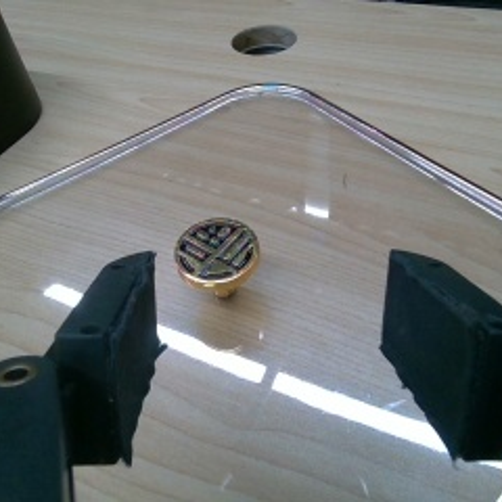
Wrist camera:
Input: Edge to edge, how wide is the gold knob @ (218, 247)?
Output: Maybe 3.1 cm.
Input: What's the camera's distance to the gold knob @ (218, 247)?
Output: Around 17.4 cm.
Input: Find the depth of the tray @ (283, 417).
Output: 15.8 cm from the camera.
